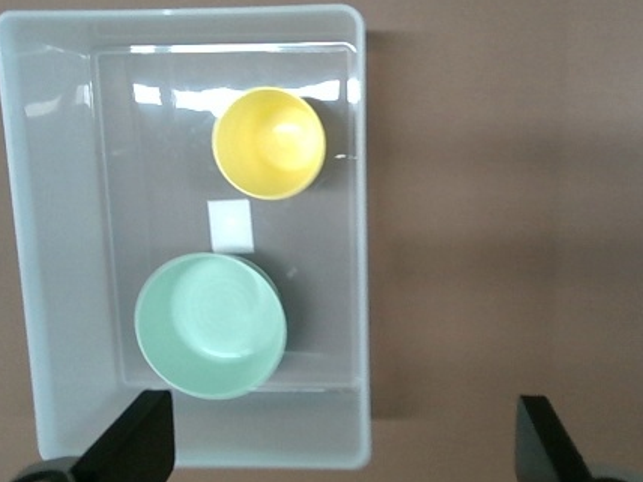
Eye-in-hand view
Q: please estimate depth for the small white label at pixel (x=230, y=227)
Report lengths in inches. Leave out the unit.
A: 19.6
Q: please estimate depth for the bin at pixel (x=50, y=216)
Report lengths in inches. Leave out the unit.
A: 17.1
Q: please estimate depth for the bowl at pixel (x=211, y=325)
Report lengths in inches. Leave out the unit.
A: 20.0
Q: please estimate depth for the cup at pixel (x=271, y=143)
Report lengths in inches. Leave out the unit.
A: 18.6
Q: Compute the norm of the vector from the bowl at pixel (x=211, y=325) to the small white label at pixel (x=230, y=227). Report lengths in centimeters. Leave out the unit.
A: 8.9
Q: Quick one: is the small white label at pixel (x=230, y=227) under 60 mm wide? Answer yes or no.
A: yes
